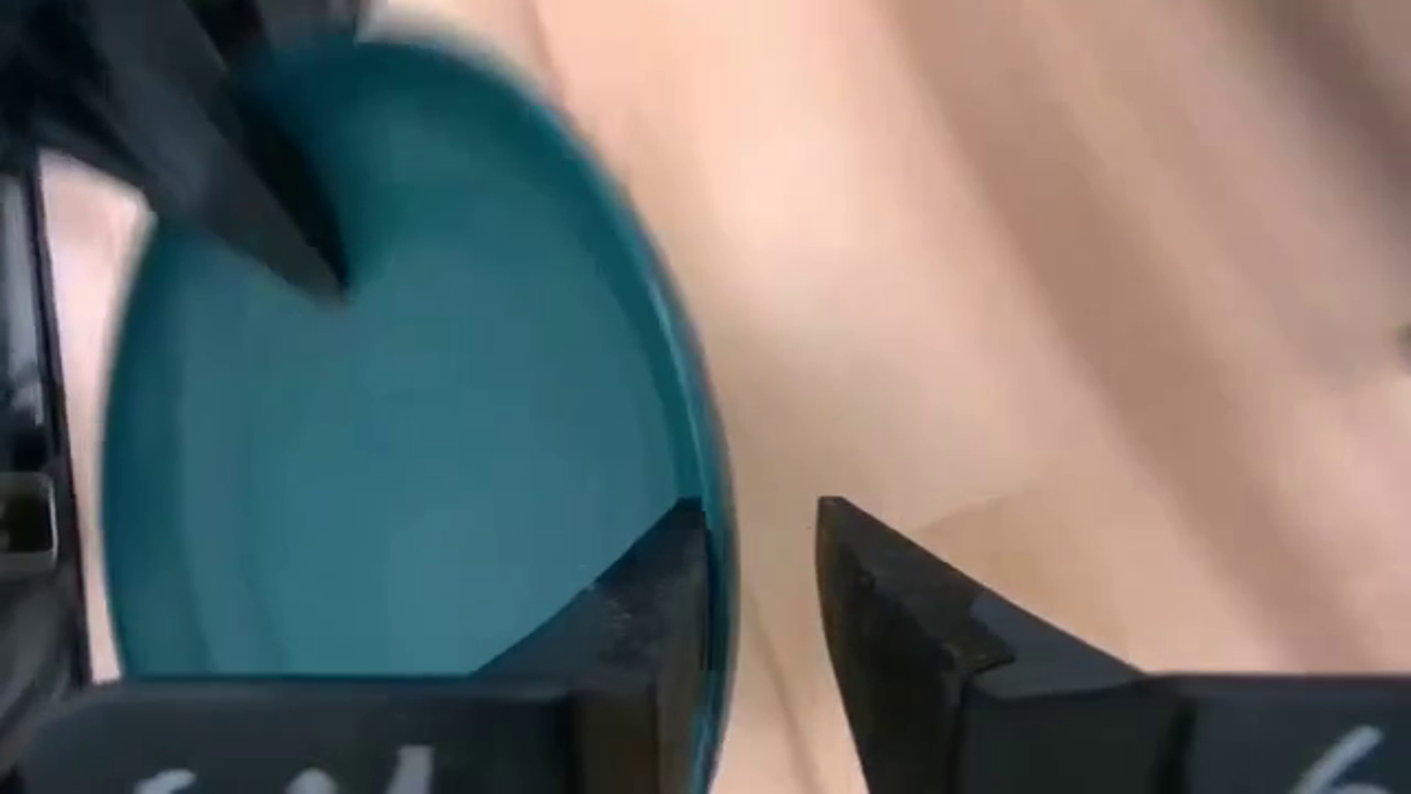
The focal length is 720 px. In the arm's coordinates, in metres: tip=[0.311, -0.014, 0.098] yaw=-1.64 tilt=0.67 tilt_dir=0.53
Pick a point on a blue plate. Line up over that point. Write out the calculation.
Blue plate: at (400, 455)
Where the gripper would land: (888, 528)
Gap right in the image ≈ -0.096 m
Gap up in the image ≈ 0.015 m
Image right, in the arm's axes = (cos(yaw), sin(yaw)) = (cos(-1.64), sin(-1.64)) = (-0.069, -0.998)
Image up, in the arm's axes = (-sin(yaw), cos(yaw)) = (0.998, -0.069)
Move = gap right × image right + gap up × image up = -0.096 × (-0.069, -0.998) + 0.015 × (0.998, -0.069) = (0.022, 0.095) m
Target = tip + move = (0.311, -0.014) + (0.022, 0.095) = (0.333, 0.081) m
Length of the move = √(0.022² + 0.095²) = 0.098 m
Lined up to begin with (within 0.02 m)? 0.098 ≥ 0.02, so no
